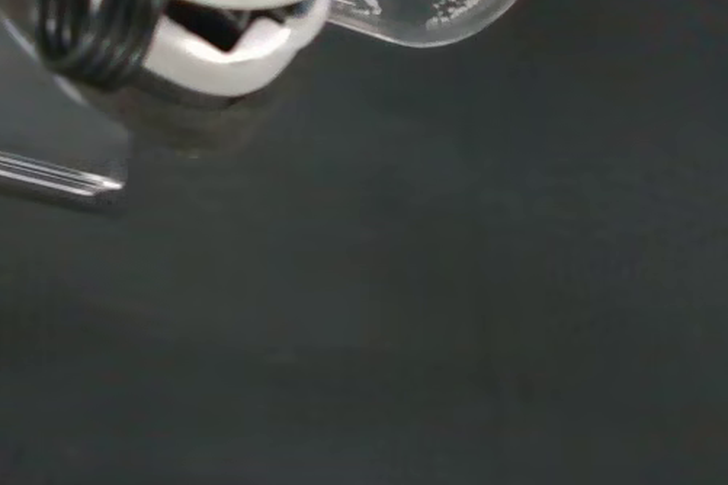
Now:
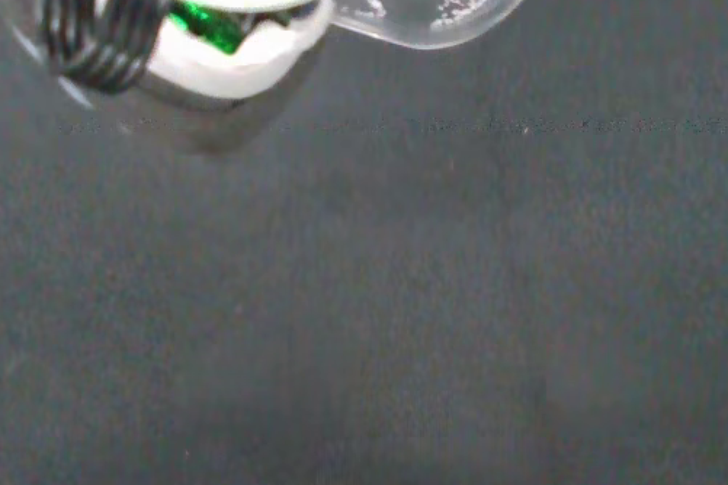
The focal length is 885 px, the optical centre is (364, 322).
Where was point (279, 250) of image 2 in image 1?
[391, 228]
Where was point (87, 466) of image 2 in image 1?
[302, 311]
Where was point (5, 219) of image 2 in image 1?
[257, 183]
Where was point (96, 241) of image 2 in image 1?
[303, 204]
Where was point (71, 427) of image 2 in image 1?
[293, 291]
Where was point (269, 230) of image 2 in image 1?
[386, 217]
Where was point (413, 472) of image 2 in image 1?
[450, 346]
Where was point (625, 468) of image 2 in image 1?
[545, 365]
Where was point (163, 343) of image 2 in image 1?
[336, 261]
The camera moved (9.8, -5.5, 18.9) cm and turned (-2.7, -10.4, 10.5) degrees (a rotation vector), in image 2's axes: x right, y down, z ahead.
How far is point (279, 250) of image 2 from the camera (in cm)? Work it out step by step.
Same point in image 1: (391, 228)
Lens distortion: small
Corrected for the turn = (391, 228) rotated by (2.7, 10.4, -10.5) degrees = (532, 165)
Disparity in x = 532 − 279 = 253 px
Pixels from centre = 532 − 364 = 168 px
Depth = (focal length × move right − pixels from centre × move ahead) / disparity = (885 × 9.8 − 168 × 18.9) / 253 = (8673 − 3175.2) / 253 = 5497.8 / 253 = 21.7 cm
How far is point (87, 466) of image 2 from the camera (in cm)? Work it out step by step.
Same point in image 1: (302, 311)
Lens distortion: small
Corrected for the turn = (302, 311) rotated by (2.7, 10.4, -10.5) degrees = (457, 266)
Disparity in x = 457 − 87 = 370 px
Pixels from centre = 457 − 364 = 93 px
Depth = (focal length × move right − pixels from centre × move ahead) / disparity = (885 × 9.8 − 93 × 18.9) / 370 = (8673 − 1757.7) / 370 = 6915.3 / 370 = 18.7 cm
